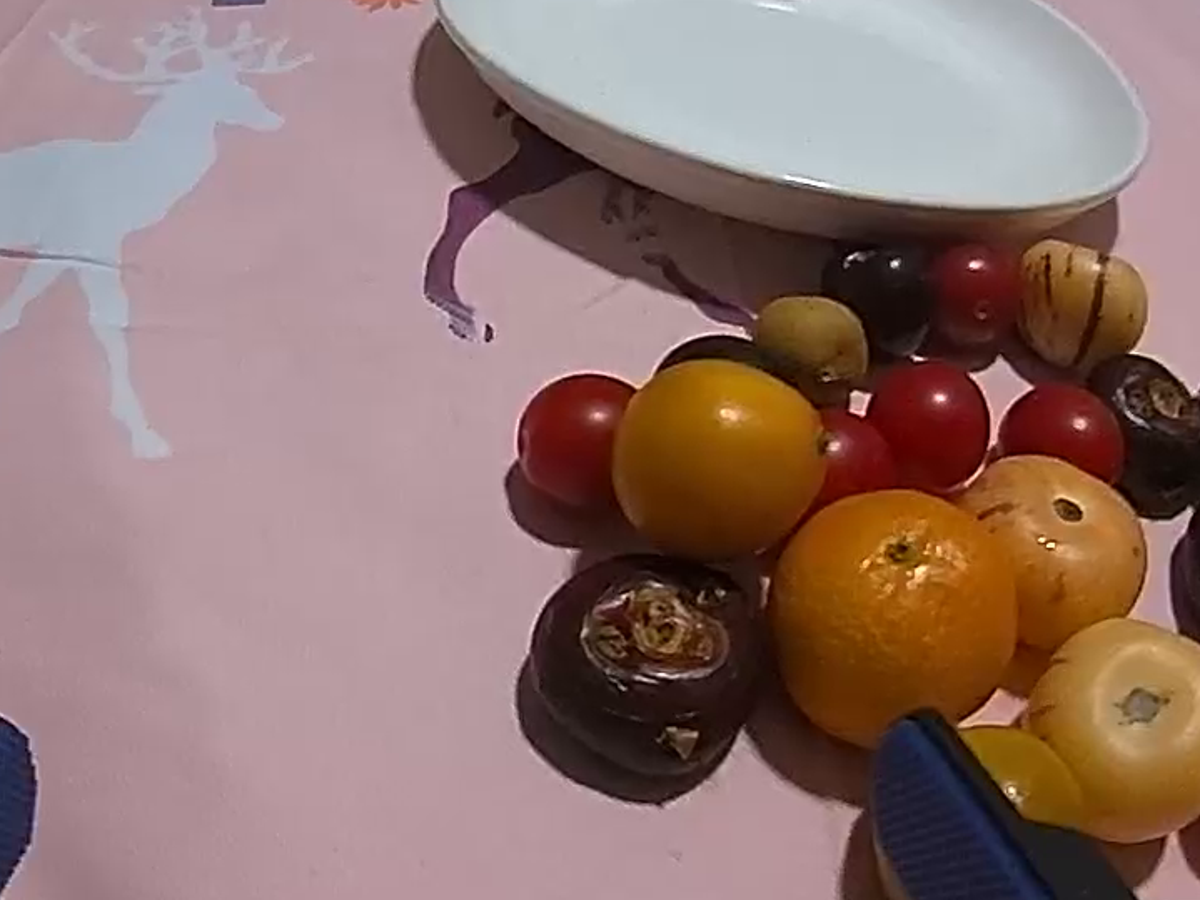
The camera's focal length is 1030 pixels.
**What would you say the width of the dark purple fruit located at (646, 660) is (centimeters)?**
I'd put it at 4.1 cm.

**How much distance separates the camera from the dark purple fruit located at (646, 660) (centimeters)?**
It's roughly 17.0 cm from the lens.

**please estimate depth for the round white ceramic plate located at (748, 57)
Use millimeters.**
I'd say 352 mm.

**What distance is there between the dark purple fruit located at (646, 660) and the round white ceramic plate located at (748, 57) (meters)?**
I get 0.267 m.

